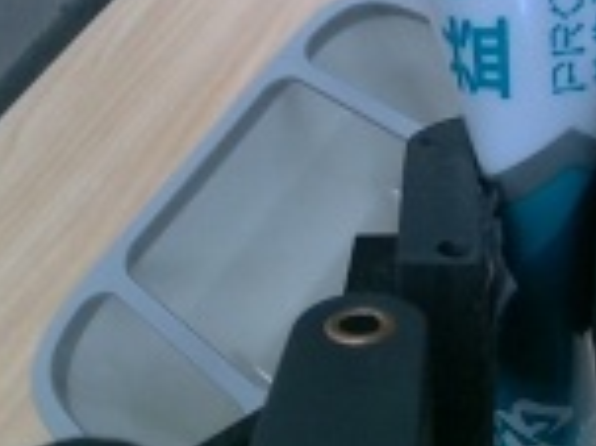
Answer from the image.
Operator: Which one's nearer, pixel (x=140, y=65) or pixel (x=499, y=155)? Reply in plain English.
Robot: Closer: pixel (x=499, y=155)
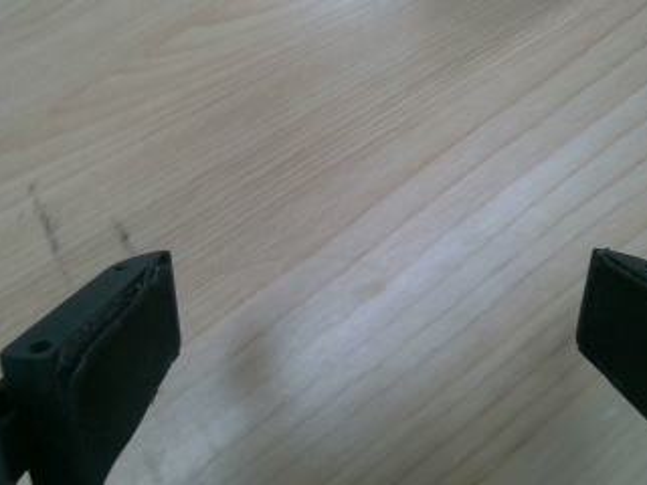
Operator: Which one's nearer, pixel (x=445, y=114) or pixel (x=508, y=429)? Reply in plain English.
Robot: Closer: pixel (x=508, y=429)
